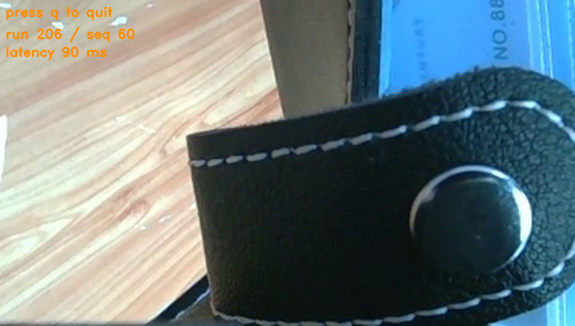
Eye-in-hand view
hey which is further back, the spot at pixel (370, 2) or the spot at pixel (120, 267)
spot at pixel (120, 267)
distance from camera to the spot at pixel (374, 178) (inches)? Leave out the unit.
2.8
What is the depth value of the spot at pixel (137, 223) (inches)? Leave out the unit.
12.1
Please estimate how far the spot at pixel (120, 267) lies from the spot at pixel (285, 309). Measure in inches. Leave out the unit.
9.6
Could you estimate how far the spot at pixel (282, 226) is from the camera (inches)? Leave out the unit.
3.0
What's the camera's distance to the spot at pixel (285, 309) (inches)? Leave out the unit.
3.0
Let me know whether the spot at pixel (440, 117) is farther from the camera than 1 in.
Yes.
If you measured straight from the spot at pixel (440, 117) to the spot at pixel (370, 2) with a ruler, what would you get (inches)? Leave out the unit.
1.3
